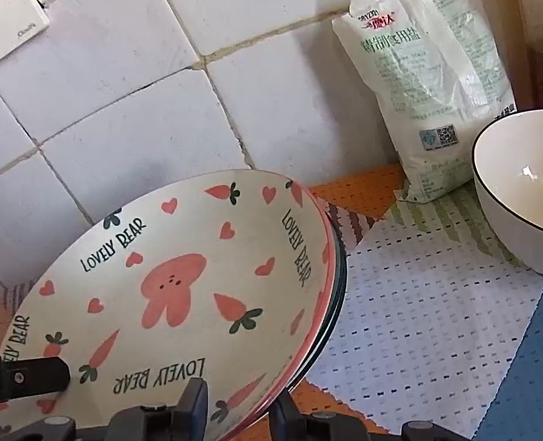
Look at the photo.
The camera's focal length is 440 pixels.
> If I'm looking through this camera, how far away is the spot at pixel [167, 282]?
0.218m
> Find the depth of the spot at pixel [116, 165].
0.340m
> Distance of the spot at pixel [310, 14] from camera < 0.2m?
Nope
